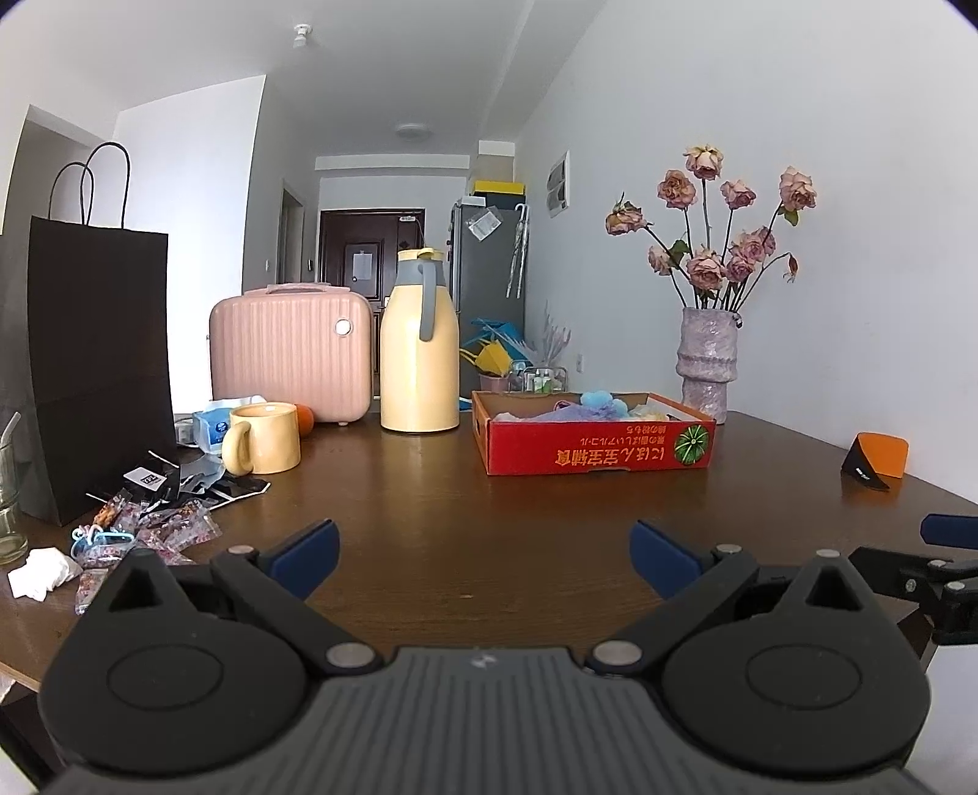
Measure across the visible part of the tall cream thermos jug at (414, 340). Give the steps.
Real span: about 13.2 cm
Edges: (381, 340), (458, 340)
Span in the image = 458 - 381 = 77 px
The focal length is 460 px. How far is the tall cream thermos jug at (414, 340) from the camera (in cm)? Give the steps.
Distance from the camera = focal length * real span / span in the image = 460 * 13.2 / 77 = 78.9 cm
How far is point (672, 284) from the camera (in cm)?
138.6
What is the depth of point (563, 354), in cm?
253.3
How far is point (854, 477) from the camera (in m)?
0.536
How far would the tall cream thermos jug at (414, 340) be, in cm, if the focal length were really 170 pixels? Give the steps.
Distance from the camera = focal length * real span / span in the image = 170 * 13.2 / 77 = 29.1 cm
